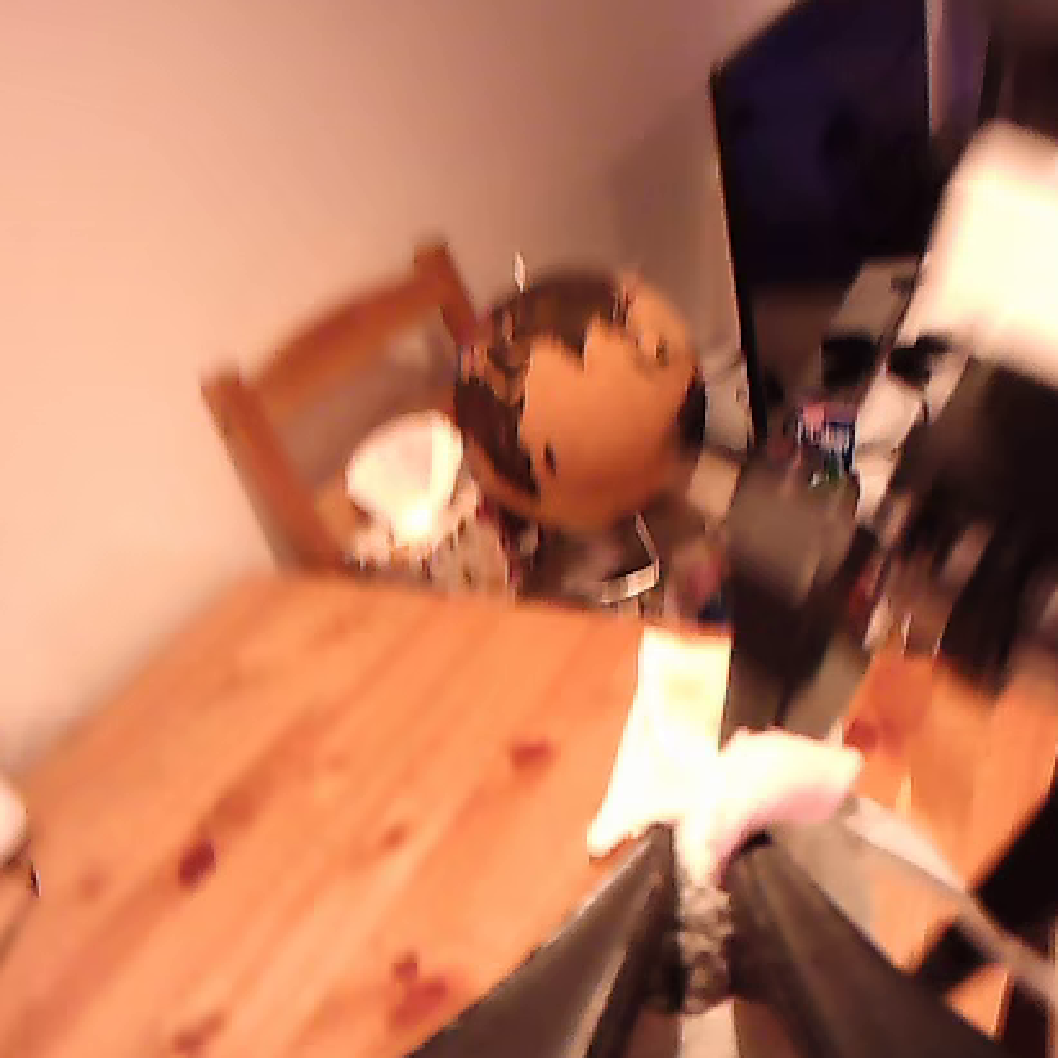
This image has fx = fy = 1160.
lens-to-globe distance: 40.8 in
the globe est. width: 9.1 in
